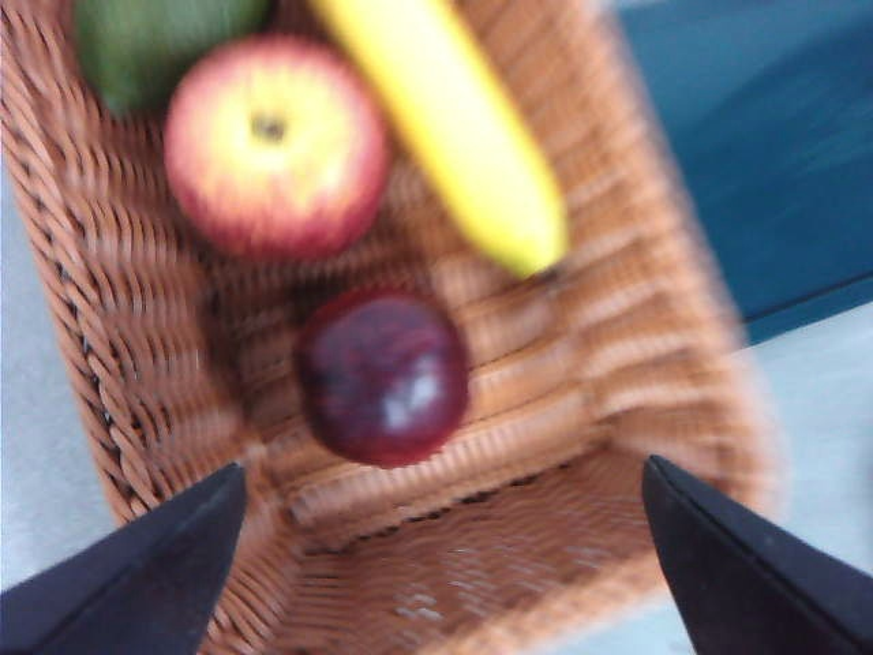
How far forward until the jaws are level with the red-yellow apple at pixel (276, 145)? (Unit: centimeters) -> 8.2 cm
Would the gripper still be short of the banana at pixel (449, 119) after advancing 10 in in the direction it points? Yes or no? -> no
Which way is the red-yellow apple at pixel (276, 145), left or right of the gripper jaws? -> left
